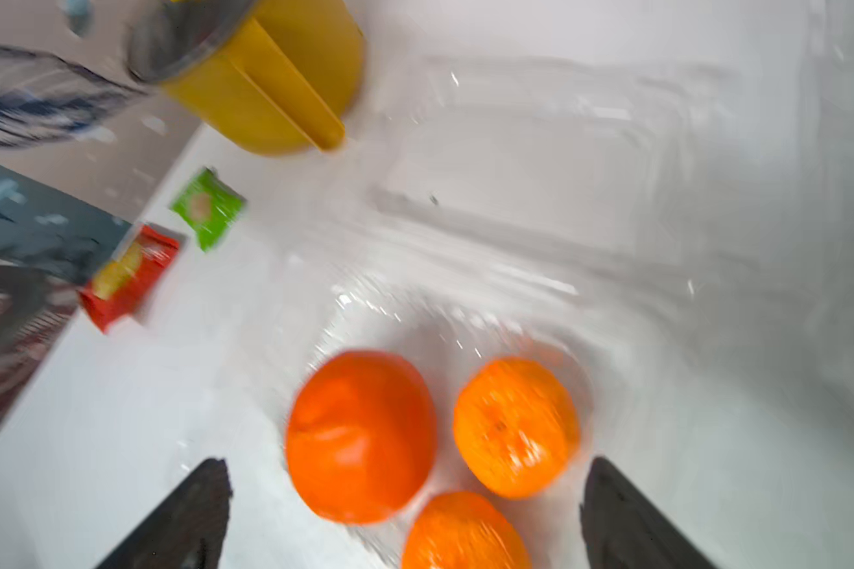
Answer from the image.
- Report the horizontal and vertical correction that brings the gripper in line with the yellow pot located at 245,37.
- 11 cm to the left / 7 cm up
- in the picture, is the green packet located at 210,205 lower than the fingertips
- no
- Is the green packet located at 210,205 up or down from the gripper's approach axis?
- down
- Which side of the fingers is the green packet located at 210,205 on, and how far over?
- 19 cm to the left
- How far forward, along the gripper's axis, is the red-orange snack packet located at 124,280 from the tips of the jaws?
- 28 cm
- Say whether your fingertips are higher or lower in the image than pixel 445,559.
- higher
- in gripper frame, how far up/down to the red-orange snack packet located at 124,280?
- 13 cm down
